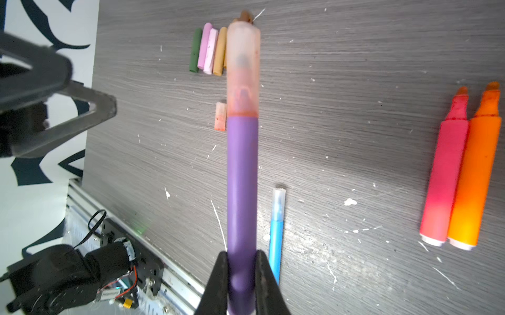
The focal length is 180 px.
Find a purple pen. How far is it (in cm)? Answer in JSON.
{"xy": [242, 41], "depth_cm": 7.6}
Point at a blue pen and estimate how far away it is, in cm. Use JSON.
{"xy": [279, 193], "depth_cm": 21.4}
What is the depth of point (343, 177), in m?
0.189
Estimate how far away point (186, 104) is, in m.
0.299
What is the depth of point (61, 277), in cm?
24.8
